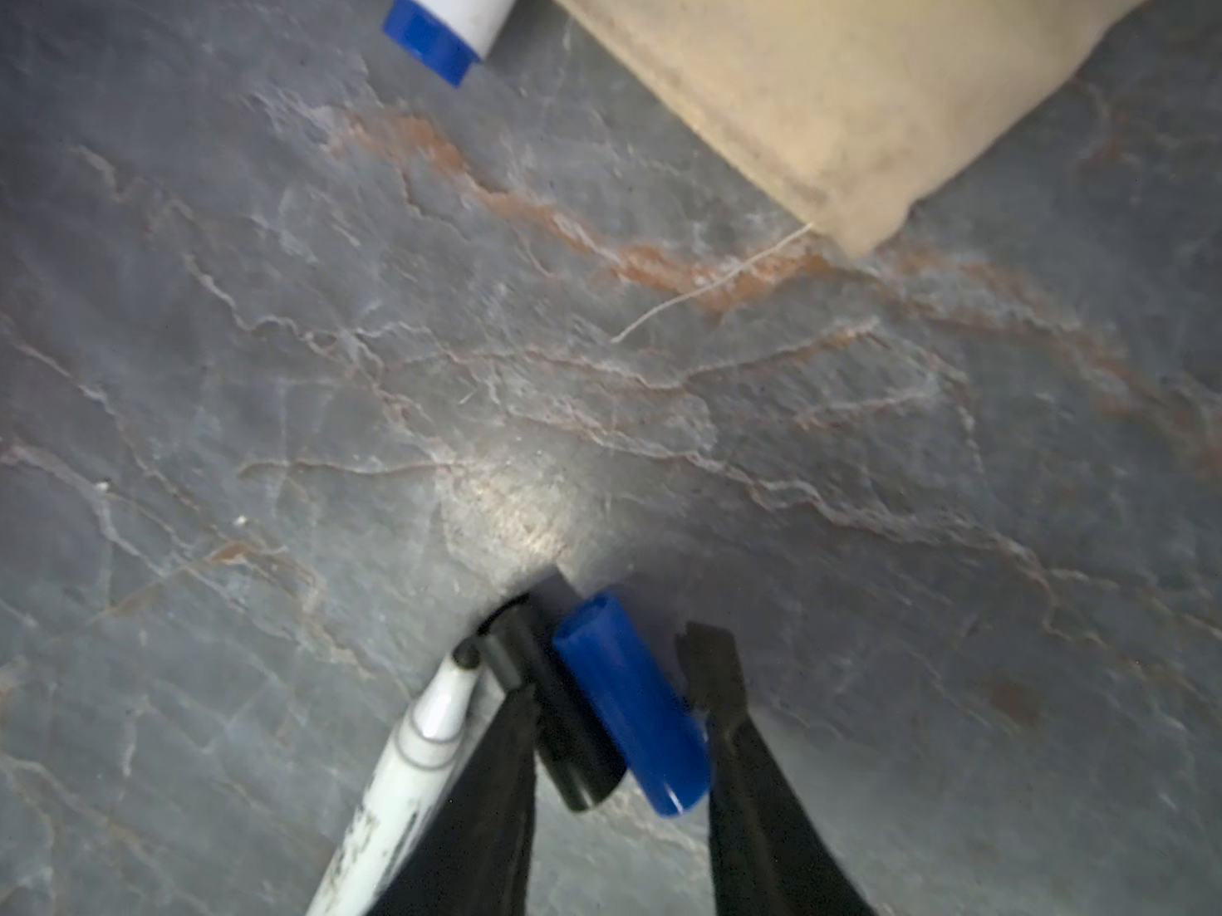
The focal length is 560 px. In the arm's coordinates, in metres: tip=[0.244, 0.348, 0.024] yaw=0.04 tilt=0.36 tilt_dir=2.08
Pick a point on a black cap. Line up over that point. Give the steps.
Black cap: at (559, 713)
Where the gripper would land: (614, 716)
Error right in the picture ≈ -0.010 m
Error up in the picture ≈ -0.001 m
Picture right, in the arm's axes = (cos(yaw), sin(yaw)) = (cos(0.04), sin(0.04)) = (0.999, 0.040)
Picture up, in the arm's axes = (-sin(yaw), cos(yaw)) = (-0.040, 0.999)
Move = error right · picture right + error up · picture up = -0.010 · (0.999, 0.040) + (-0.001) · (-0.040, 0.999) = (-0.010, -0.001) m
New position = tip + move = (0.244, 0.348) + (-0.010, -0.001) = (0.234, 0.347) m
Distance to move = √((-0.010)² + (-0.001)²) = 0.010 m
Lined up to begin with (within 0.02 m)? 0.010 < 0.02, so yes
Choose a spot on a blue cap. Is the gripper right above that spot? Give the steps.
Blue cap: at (628, 705)
Where the gripper would land: (614, 716)
Error right in the picture ≈ 0.002 m
Error up in the picture ≈ 0.002 m
Picture right, in the arm's axes = (cos(yaw), sin(yaw)) = (cos(0.04), sin(0.04)) = (0.999, 0.040)
Picture up, in the arm's axes = (-sin(yaw), cos(yaw)) = (-0.040, 0.999)
Move = error right · picture right + error up · picture up = 0.002 · (0.999, 0.040) + 0.002 · (-0.040, 0.999) = (0.002, 0.002) m
New position = tip + move = (0.244, 0.348) + (0.002, 0.002) = (0.246, 0.350) m
Distance to move = √(0.002² + 0.002²) = 0.003 m
Lined up (within 0.02 m)? 0.003 < 0.02, so yes
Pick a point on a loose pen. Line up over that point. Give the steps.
Loose pen: at (418, 748)
Where the gripper would land: (614, 716)
Error right in the picture ≈ -0.036 m
Error up in the picture ≈ -0.011 m
Picture right, in the arm's axes = (cos(yaw), sin(yaw)) = (cos(0.04), sin(0.04)) = (0.999, 0.040)
Picture up, in the arm's axes = (-sin(yaw), cos(yaw)) = (-0.040, 0.999)
Move = error right · picture right + error up · picture up = -0.036 · (0.999, 0.040) + (-0.011) · (-0.040, 0.999) = (-0.036, -0.012) m
New position = tip + move = (0.244, 0.348) + (-0.036, -0.012) = (0.208, 0.336) m
Distance to move = √((-0.036)² + (-0.012)²) = 0.038 m
Lined up to begin with (within 0.02 m)? 0.038 ≥ 0.02, so no
